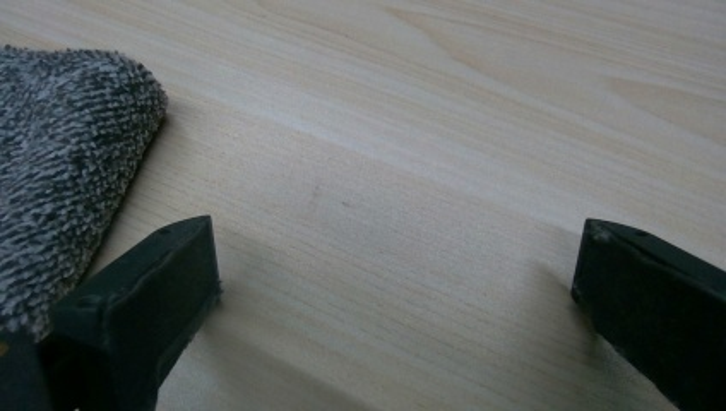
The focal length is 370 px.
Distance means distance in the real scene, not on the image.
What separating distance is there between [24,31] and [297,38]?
0.353 feet

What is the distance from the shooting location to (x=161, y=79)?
13.5cm

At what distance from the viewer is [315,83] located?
134 millimetres

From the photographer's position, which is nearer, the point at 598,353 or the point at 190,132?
the point at 598,353

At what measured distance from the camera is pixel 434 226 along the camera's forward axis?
10.8cm

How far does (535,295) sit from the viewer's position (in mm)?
99

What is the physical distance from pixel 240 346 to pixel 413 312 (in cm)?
4.5

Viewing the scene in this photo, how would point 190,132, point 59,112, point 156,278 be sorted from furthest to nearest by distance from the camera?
point 190,132
point 59,112
point 156,278

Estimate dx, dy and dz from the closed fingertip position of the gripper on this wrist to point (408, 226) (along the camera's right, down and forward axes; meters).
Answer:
(0.005, 0.000, -0.004)

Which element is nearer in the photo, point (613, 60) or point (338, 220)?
point (338, 220)

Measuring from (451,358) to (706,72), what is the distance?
0.472ft

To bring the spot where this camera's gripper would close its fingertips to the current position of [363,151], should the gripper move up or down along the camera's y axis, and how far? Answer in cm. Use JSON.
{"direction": "up", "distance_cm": 2.4}

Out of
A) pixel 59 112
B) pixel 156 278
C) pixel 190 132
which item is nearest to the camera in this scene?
pixel 156 278

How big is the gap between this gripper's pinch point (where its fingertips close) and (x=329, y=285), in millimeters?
26

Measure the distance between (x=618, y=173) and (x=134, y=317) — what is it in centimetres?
13.4

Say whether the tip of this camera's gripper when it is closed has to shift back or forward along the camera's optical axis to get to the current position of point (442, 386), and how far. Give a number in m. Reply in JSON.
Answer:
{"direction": "back", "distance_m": 0.023}

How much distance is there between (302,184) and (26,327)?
0.071 meters

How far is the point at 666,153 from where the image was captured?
12.1 cm

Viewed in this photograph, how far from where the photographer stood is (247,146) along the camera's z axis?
0.399 ft

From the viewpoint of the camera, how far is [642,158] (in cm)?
12.0

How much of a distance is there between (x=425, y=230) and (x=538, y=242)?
3.2 centimetres

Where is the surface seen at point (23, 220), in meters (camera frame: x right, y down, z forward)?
(-0.075, 0.003, 0.082)

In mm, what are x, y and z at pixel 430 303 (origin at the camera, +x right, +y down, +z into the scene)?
(18, 26, 98)

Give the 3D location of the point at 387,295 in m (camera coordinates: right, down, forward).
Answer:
(0.007, 0.024, 0.099)

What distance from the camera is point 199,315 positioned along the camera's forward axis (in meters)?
0.076

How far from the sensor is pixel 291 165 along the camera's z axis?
11.8 cm

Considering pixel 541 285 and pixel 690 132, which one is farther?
pixel 690 132
